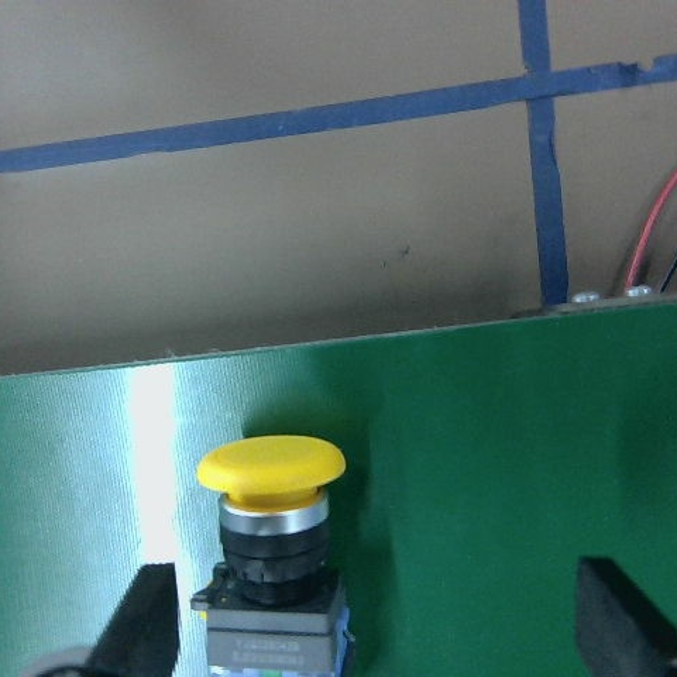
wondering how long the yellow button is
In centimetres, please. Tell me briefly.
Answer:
Roughly 3.9 cm at its longest.
